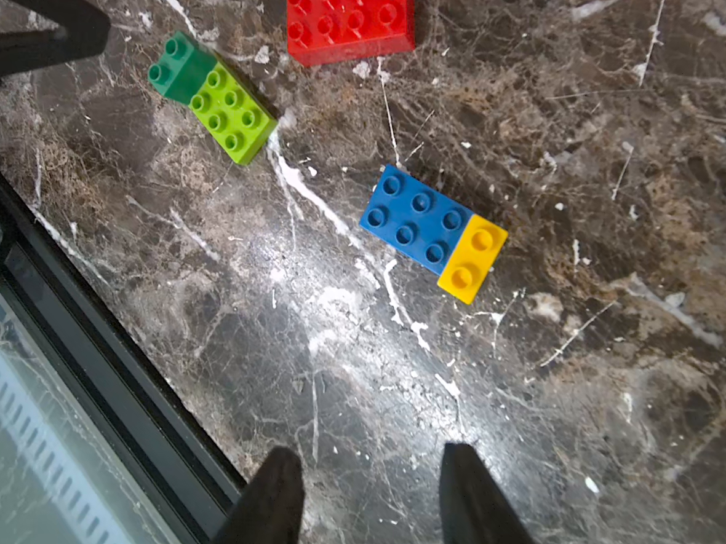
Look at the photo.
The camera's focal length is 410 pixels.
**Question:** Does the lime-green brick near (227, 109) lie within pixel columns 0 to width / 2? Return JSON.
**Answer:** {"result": "yes"}

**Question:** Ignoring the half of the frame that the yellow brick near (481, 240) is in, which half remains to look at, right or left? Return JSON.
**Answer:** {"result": "left"}

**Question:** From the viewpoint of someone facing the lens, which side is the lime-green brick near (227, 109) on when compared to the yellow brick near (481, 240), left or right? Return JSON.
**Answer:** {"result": "right"}

